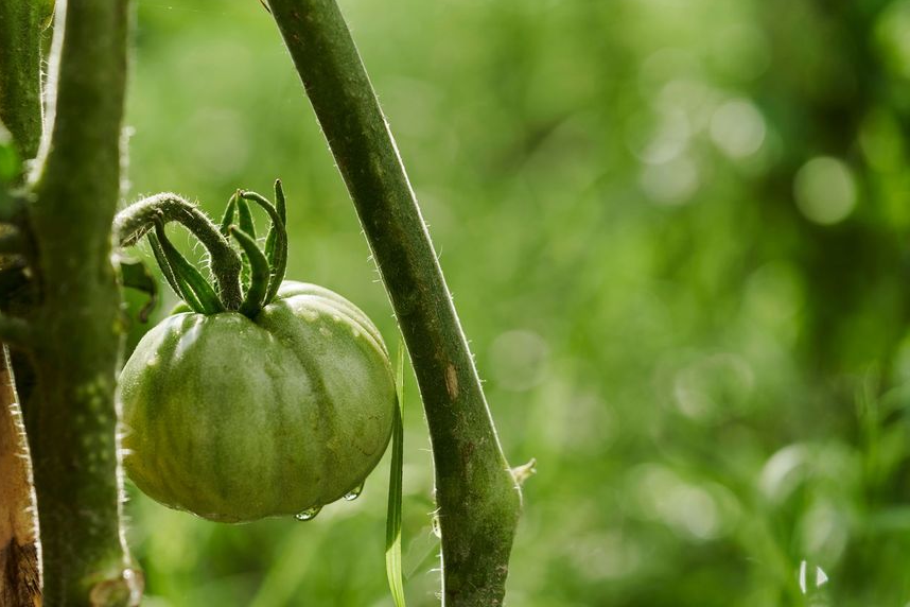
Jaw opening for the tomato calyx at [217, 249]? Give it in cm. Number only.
3.0

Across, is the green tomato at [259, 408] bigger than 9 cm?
nope

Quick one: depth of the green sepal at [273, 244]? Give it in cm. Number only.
44.1

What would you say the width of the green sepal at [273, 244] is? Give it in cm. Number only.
0.5

